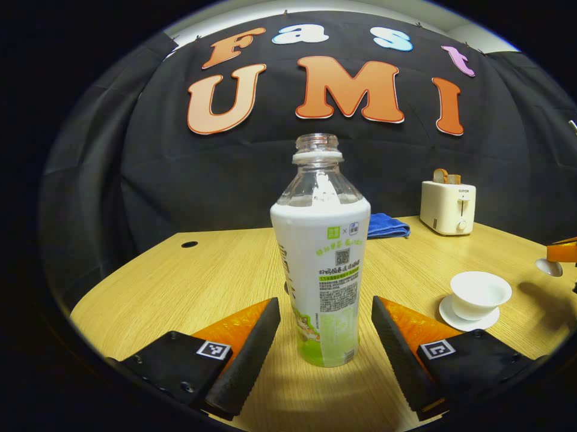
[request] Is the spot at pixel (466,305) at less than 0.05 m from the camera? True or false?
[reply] False.
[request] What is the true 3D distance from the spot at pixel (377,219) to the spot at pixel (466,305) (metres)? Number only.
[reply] 0.42
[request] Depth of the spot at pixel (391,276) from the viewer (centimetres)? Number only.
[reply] 27
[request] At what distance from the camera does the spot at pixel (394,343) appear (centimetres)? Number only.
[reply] 7
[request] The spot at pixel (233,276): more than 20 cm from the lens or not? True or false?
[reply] True.
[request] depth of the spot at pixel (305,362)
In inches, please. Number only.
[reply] 6
